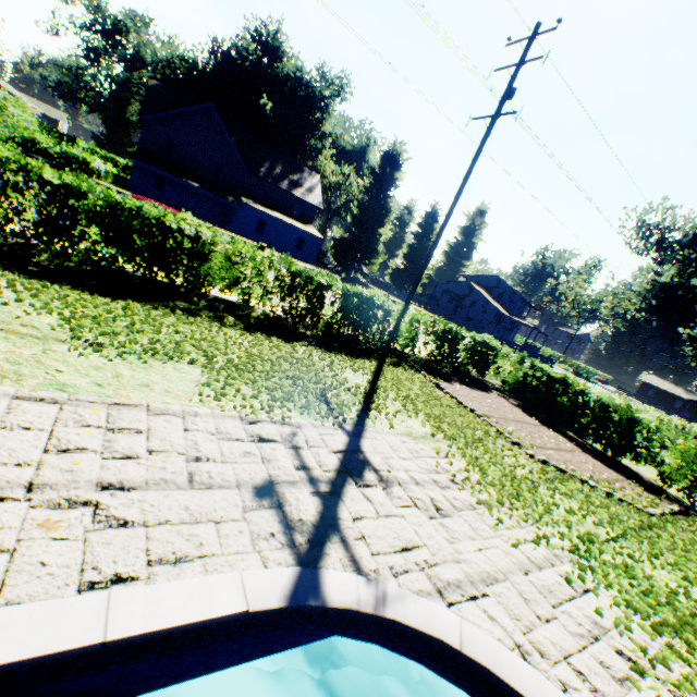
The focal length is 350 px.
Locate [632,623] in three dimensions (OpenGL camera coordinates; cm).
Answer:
(333, -323, -409)

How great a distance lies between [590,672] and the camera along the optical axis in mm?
3191

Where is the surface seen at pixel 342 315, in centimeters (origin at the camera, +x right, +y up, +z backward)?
(-19, 103, -1078)

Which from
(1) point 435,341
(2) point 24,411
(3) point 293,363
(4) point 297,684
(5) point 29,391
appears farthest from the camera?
(1) point 435,341

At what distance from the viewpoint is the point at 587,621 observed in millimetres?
3812

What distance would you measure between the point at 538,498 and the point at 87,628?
21.2ft

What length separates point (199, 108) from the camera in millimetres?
35969

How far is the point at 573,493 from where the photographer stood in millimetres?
7145

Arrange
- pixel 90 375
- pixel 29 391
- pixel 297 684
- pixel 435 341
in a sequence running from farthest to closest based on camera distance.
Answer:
1. pixel 435 341
2. pixel 90 375
3. pixel 29 391
4. pixel 297 684

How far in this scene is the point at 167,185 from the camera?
3738 centimetres

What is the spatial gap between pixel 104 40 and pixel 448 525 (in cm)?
9152

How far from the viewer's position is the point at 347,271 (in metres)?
41.1

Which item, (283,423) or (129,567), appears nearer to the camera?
(129,567)

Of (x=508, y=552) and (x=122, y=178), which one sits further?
(x=122, y=178)

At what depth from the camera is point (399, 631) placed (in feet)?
9.64

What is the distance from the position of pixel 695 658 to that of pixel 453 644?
11.0 ft

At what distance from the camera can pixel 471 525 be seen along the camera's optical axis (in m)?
4.60

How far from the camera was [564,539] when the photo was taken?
530cm

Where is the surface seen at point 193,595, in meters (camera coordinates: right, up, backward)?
(-1.05, -1.67, -2.37)

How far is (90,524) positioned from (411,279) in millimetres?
56694

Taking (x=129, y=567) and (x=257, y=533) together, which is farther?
(x=257, y=533)

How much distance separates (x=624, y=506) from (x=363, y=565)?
7.49 meters

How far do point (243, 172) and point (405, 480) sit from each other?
143 ft
